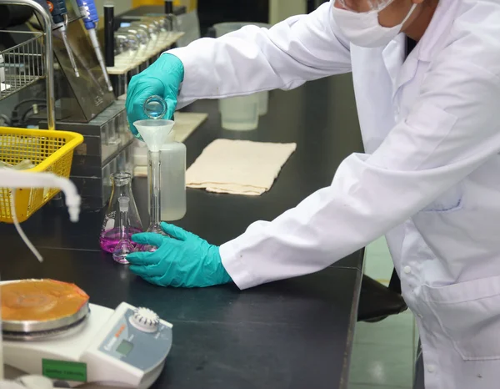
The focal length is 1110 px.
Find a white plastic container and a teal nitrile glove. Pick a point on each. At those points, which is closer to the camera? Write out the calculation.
White plastic container: at (239, 102), depth ~ 261.2 cm
Teal nitrile glove: at (178, 260), depth ~ 176.9 cm
Depths: 176.9 < 261.2
Closer: teal nitrile glove
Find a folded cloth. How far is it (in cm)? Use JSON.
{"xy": [238, 166], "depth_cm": 234.7}
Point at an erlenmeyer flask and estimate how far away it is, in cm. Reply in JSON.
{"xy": [114, 212], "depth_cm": 190.0}
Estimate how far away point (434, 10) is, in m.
1.781
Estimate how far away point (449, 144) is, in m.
1.671
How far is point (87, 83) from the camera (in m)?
2.139
